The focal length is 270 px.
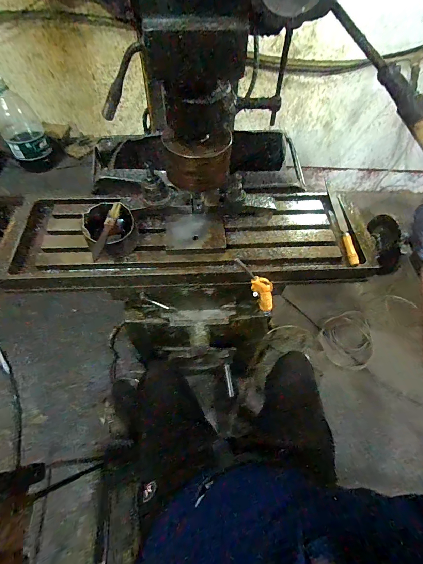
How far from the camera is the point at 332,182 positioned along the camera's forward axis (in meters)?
2.014

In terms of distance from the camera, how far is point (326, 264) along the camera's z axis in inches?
23.07

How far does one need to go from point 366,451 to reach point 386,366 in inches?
16.84

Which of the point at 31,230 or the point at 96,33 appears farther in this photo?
the point at 96,33

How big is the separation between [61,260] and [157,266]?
0.219 metres

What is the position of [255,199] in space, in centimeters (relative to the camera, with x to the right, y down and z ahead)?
(10.2, -19.0, 62.4)

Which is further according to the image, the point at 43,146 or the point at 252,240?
the point at 43,146

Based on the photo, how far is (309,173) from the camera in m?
1.911

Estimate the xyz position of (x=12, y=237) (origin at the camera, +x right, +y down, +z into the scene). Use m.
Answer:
(-0.440, -0.098, 0.604)

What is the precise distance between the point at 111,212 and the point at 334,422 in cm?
115.0

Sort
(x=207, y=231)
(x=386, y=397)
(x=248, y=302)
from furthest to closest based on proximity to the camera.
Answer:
(x=386, y=397) > (x=248, y=302) > (x=207, y=231)

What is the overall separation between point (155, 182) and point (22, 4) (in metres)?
1.408

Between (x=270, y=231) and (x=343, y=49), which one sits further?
(x=343, y=49)

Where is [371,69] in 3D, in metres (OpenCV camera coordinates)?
(0.809, -1.071, 1.378)

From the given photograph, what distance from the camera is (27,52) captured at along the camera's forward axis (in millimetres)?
1360

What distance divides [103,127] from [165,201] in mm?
1385

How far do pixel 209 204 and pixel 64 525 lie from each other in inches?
50.59

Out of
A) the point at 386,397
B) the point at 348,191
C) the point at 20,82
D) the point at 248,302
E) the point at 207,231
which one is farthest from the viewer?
the point at 348,191

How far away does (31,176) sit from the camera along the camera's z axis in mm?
1353

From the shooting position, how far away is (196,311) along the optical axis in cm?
69.2

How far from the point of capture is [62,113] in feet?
5.110

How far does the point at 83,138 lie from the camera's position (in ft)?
4.775

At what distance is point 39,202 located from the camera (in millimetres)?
674
